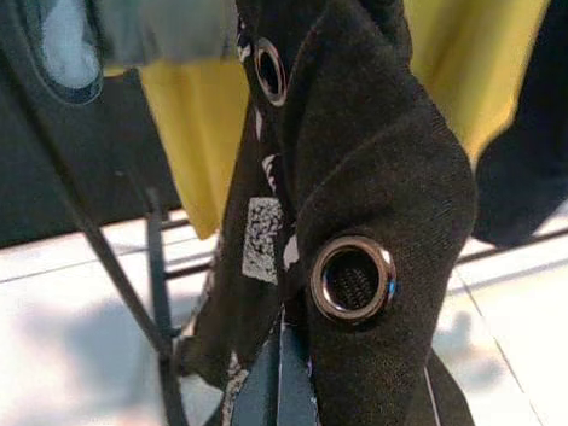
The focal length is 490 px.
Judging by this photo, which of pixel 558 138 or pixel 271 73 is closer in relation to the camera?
pixel 271 73

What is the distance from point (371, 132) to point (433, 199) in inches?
0.56

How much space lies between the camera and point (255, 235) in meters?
0.155

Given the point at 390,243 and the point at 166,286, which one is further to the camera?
the point at 166,286

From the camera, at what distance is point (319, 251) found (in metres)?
0.070

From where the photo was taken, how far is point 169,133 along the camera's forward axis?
1.380 ft

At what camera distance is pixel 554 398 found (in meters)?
0.685

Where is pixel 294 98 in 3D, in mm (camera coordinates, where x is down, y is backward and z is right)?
(-21, -87, 2)

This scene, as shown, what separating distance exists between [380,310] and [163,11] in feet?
0.935

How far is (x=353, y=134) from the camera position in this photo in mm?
75

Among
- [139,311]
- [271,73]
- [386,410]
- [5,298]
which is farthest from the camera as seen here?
[5,298]

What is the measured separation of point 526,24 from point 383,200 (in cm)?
25.7

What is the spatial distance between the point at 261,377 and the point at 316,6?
0.063m

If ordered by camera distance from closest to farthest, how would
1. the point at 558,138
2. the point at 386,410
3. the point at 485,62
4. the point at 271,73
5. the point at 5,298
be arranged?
the point at 386,410, the point at 271,73, the point at 485,62, the point at 558,138, the point at 5,298

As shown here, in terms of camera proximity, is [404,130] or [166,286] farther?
[166,286]

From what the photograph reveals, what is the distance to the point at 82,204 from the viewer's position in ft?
1.479

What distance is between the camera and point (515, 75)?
295 mm

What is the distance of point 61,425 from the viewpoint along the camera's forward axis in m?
0.706

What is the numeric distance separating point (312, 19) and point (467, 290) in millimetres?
790

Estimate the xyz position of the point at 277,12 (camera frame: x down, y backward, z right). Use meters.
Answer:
(-0.040, -0.096, -0.001)

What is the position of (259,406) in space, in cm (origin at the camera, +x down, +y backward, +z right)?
(2.8, -7.1, -0.4)

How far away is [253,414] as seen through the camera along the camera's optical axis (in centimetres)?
7.0
